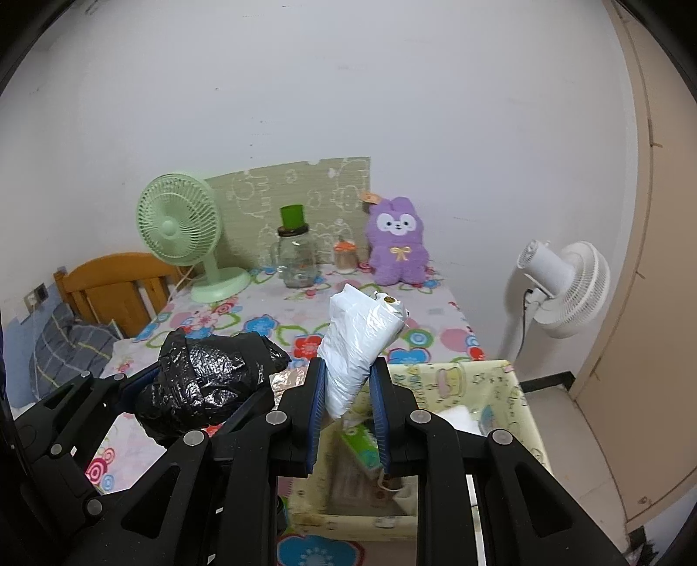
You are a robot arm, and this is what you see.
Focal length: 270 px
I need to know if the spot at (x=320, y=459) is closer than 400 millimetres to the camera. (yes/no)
yes
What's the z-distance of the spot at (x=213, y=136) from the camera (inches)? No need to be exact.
about 22 inches
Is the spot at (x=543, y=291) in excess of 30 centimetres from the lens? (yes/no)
yes
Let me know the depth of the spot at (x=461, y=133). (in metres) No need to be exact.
about 0.55 metres
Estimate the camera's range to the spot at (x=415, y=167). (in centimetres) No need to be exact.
about 61 centimetres
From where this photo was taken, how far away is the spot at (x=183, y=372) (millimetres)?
about 111 millimetres
